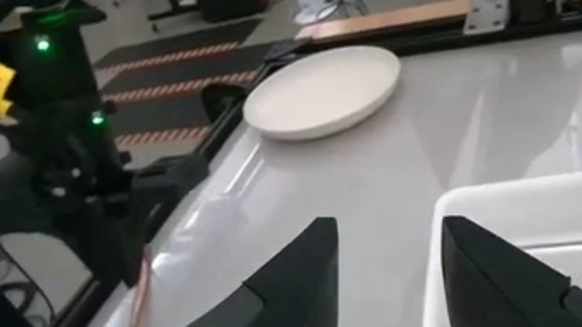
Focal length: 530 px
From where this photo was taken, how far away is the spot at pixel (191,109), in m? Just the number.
3.053

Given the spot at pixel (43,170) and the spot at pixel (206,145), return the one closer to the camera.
spot at pixel (43,170)

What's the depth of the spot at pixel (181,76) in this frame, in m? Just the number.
3.549

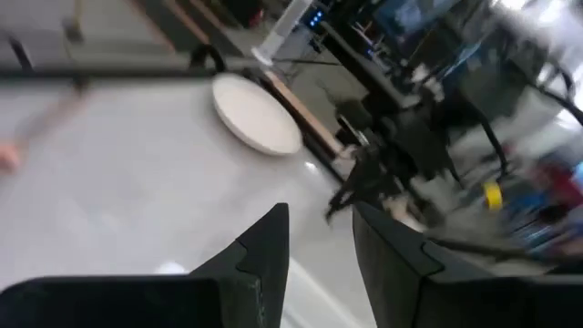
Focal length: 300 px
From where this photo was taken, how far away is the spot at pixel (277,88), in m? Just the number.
0.743

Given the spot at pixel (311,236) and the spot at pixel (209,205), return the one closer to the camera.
spot at pixel (209,205)

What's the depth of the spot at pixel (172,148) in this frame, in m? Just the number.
0.395

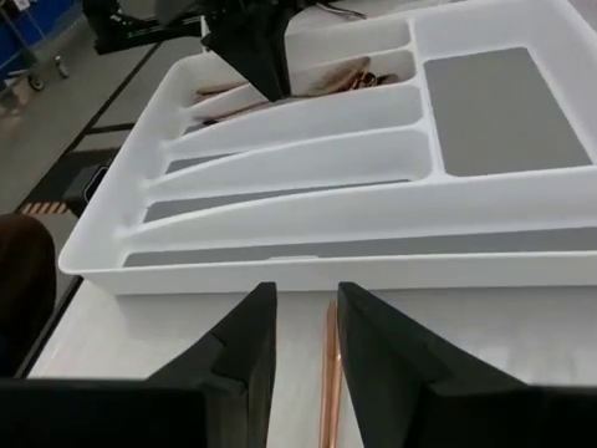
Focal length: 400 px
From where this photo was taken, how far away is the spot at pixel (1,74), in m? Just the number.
2.802

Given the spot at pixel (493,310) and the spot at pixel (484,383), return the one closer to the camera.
spot at pixel (484,383)

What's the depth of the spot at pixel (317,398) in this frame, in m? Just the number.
0.224

